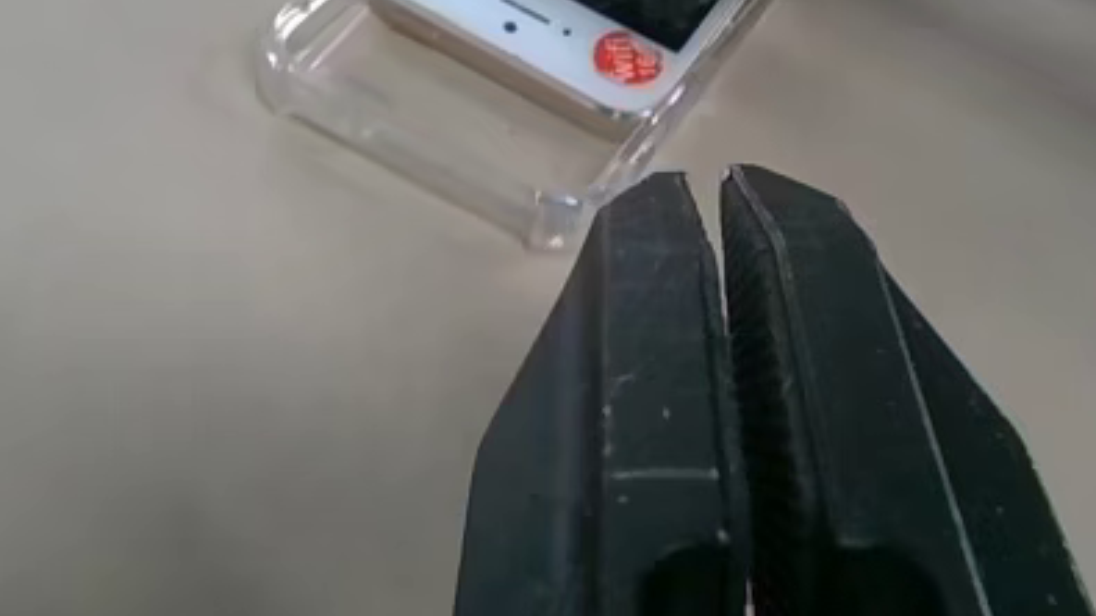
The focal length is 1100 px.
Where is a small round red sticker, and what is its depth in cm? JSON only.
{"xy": [625, 62], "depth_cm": 17.5}
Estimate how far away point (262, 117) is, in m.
0.17
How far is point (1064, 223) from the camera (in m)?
0.17
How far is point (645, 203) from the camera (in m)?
0.09
